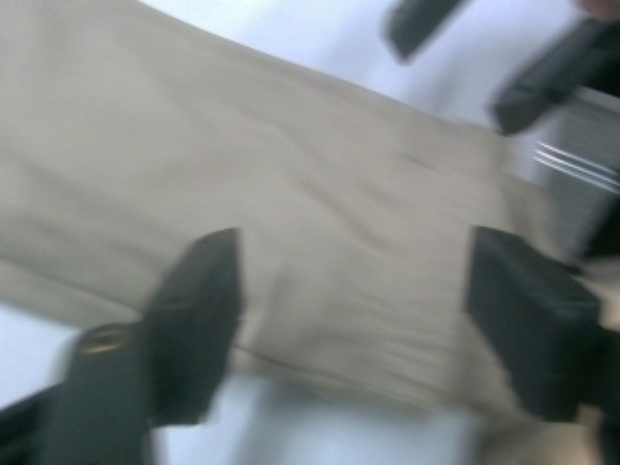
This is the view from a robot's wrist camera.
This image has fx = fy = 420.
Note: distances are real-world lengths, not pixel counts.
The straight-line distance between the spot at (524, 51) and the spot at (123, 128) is 0.249 m.
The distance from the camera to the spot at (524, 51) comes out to 0.271 m.
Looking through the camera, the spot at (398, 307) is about 0.168 m away.
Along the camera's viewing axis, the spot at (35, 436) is 0.057 m out.
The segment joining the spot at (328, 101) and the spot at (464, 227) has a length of 0.098 m.
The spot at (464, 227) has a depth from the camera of 0.192 m.
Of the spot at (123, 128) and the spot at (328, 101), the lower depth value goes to the spot at (123, 128).
